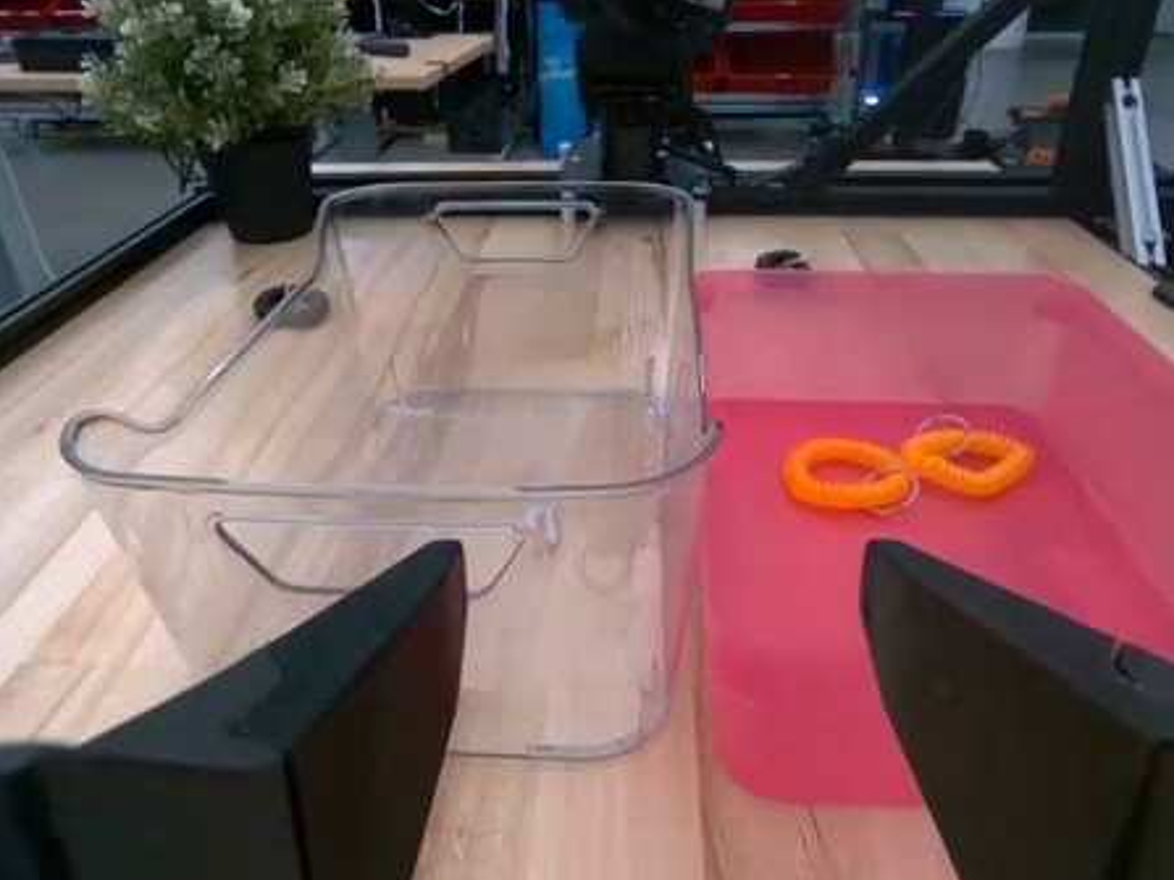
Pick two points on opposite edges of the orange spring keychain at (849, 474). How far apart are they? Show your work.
Actual size ≈ 5.7 cm
Opposite edges: (783, 468), (914, 481)
Apparent size = √((914 - 783)² + (481 - 468)²) = 132 px
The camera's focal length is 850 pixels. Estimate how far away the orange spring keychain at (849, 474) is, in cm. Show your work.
Distance = focal length · actual size / apparent size = 850 · 5.7 / 132 = 36.7 cm
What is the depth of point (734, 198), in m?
0.750
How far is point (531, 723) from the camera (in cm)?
25.5
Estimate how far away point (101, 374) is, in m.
0.490
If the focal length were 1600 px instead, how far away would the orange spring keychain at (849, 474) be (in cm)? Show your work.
Distance = focal length · actual size / apparent size = 1600 · 5.7 / 132 = 69.1 cm
